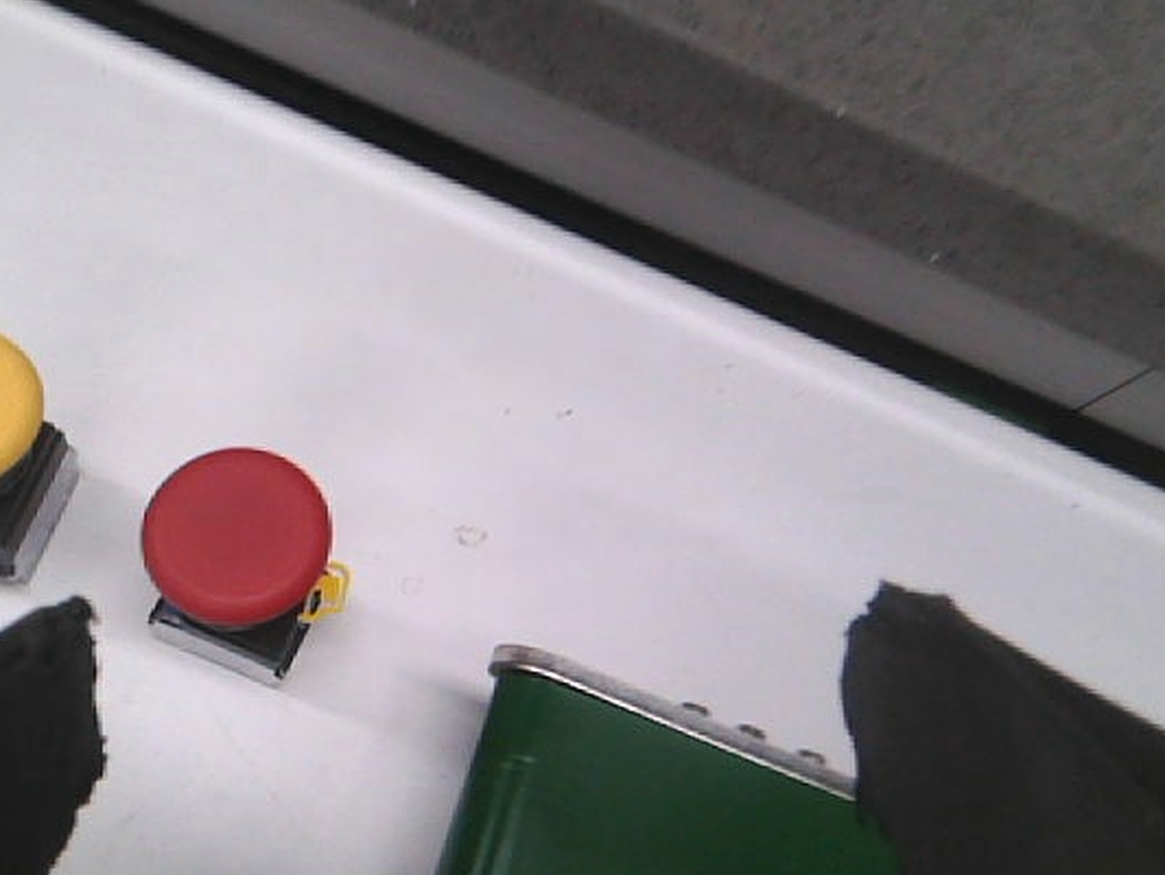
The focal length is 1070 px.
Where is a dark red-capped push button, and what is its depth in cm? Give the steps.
Location: (237, 526)
Edge pixels: (143, 538), (331, 538)
Size in the image = 331 - 143 = 188 px
Actual size ~ 3.8 cm
Distance = focal length * actual size / size in the image = 1070 * 3.8 / 188 = 21.6 cm
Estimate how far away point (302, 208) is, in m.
0.344
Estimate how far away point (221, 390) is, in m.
0.312
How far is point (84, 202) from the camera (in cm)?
32.6
